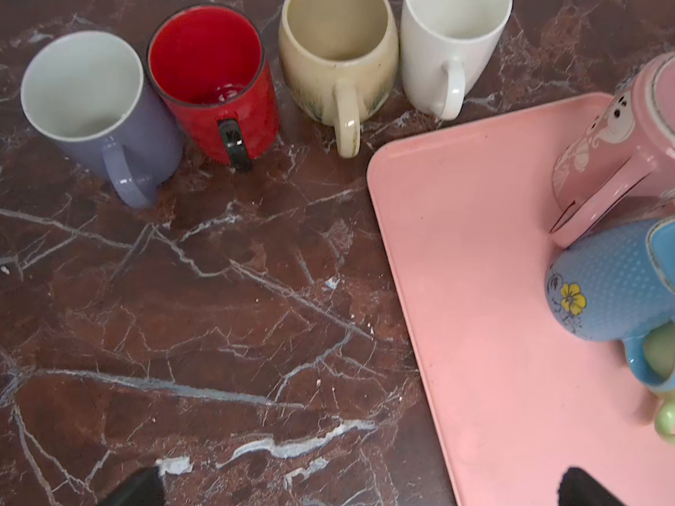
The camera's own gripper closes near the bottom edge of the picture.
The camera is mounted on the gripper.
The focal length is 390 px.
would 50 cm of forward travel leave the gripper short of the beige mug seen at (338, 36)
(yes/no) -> No.
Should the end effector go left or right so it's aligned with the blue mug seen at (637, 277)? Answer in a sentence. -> To grasp the blue mug seen at (637, 277), the jaws have to slide right.
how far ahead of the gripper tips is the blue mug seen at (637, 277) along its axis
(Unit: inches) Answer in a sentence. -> Ignoring sideways offset, the blue mug seen at (637, 277) is ahead of the fingertips along the gripper's pointing direction by 6.4 in.
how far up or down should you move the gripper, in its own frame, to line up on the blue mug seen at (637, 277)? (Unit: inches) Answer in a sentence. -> The TCP, moving up or down in the end effector's frame to center on the blue mug seen at (637, 277), needs to go 1.2 in down.
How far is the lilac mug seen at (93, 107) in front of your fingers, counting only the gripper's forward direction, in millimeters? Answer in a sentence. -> The remaining forward travel before the fingers are even with the lilac mug seen at (93, 107) is 287 mm.
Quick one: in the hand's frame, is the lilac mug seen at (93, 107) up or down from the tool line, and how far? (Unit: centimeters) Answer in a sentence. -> The gripper's vertical error to the lilac mug seen at (93, 107), expressed in its own frame, is 5.5 cm up.
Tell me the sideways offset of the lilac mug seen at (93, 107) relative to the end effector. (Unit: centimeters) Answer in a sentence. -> To be in line with the lilac mug seen at (93, 107), the fingertips should slide 22.1 cm to the left.
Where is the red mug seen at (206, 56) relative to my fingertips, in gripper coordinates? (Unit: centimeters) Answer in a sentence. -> In the tool frame, the offset from the fingertips to the red mug seen at (206, 56) is 13.2 cm to the left, 9.0 cm up and 31.7 cm forward.
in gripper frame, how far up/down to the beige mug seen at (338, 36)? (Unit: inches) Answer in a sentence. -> For the arm to point straight at the beige mug seen at (338, 36), its up/down shift in the gripper's frame is 4.1 in up.
